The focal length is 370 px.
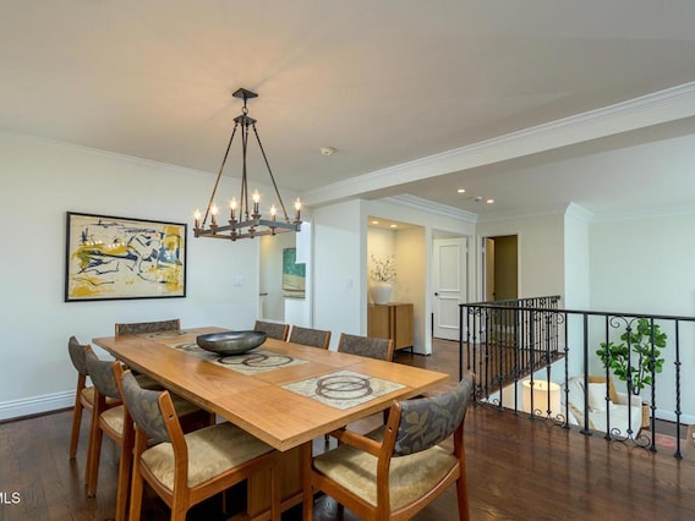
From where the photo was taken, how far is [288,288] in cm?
703

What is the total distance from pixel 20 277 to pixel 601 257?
27.5 feet

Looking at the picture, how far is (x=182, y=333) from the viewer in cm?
325

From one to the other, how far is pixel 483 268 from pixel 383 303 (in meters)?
2.46

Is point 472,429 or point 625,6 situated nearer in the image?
point 625,6

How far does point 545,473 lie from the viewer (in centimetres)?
225

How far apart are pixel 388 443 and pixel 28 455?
109 inches

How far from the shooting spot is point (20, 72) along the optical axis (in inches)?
89.6

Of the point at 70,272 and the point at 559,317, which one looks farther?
the point at 559,317

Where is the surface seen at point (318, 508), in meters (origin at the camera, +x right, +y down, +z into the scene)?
(-0.15, 1.32, 1.98)

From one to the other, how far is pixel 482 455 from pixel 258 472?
1.60m

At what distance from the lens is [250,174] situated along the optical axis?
14.4 feet

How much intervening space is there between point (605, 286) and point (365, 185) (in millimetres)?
5334

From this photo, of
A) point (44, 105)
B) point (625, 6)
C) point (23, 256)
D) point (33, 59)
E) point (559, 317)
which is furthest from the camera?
point (559, 317)

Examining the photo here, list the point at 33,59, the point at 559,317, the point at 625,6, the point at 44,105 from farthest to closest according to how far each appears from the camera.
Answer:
the point at 559,317 > the point at 44,105 > the point at 33,59 > the point at 625,6

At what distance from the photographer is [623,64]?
207 cm

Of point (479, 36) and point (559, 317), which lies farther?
point (559, 317)

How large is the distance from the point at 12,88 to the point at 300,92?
1848 mm

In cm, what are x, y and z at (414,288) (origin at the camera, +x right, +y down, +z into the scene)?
(114, 47, 628)

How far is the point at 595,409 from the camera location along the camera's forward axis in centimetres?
579

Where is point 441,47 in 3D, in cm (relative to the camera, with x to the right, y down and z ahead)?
(50, -114, 196)

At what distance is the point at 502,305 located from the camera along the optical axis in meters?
4.16

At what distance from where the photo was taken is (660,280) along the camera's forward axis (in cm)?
617
